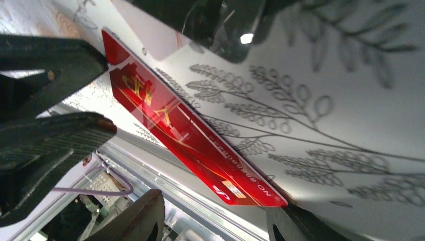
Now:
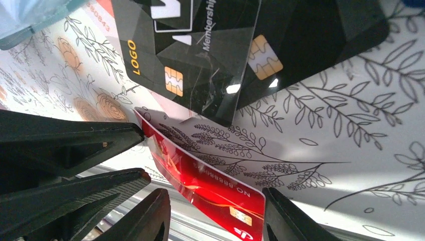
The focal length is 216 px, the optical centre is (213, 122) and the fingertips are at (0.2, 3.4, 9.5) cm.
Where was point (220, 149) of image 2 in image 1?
[233, 112]
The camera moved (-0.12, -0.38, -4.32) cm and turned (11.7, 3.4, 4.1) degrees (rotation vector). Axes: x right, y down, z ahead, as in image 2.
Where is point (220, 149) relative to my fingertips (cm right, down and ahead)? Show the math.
Match in image 1: (233, 112)
Lens distortion: small
Without the rotation = (233, 112) rotated by (-11.7, -3.4, -4.1) degrees = (221, 155)
Parallax in y = 155 − 149 = 6 px, too small to triangulate
Depth by eye ≈ 10.0 cm
Right of the camera = (x − centre x) × depth / focal length = (220 − 213) × 10.0 / 216 = 0.3 cm
Down from the camera = (y − centre y) × depth / focal length = (149 − 122) × 10.0 / 216 = 1.2 cm
From the fingertips = (right, down, depth) − fingertips = (0.3, 1.2, 10.0) − (0.2, 3.4, 9.5) = (0.1, -2.2, 0.5) cm
Would closing now pinch that exact spot? maybe
